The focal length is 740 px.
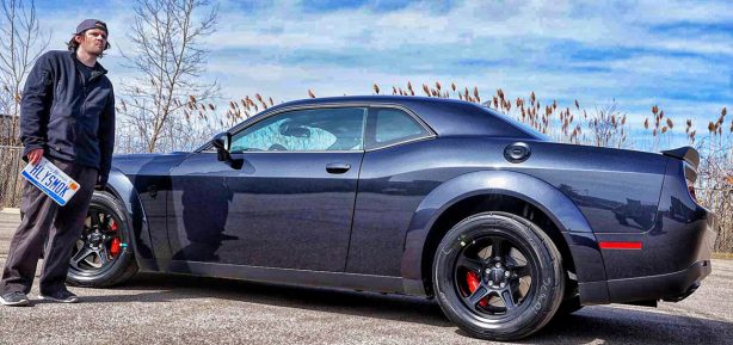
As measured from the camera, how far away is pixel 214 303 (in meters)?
4.88

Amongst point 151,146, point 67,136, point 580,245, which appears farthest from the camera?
point 151,146

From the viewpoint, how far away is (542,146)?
4105mm

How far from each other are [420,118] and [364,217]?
706 millimetres

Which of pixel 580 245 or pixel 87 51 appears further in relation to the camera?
pixel 87 51

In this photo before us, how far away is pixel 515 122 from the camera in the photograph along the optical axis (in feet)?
14.9

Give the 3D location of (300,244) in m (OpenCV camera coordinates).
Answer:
(-0.41, 0.44, 4.60)

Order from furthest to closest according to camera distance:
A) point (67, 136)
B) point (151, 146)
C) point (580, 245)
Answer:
point (151, 146) → point (67, 136) → point (580, 245)

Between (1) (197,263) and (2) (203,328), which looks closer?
(2) (203,328)

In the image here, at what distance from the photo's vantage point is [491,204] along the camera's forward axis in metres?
4.21

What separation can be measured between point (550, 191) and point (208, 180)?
2289mm

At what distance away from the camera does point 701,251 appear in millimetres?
3986

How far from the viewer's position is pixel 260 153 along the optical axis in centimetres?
493

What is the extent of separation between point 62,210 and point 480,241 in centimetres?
268

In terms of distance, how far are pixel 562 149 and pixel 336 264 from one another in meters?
1.49

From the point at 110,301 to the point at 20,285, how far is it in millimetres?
542

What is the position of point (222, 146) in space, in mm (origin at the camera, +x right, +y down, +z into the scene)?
(-961, -175, 4965)

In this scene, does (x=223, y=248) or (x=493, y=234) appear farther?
(x=223, y=248)

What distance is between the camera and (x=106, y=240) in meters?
5.39

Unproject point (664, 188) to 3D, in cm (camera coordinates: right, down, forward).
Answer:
(154, 8, 383)

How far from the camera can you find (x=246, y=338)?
3822mm

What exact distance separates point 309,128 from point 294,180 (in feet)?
1.55

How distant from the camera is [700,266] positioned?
158 inches
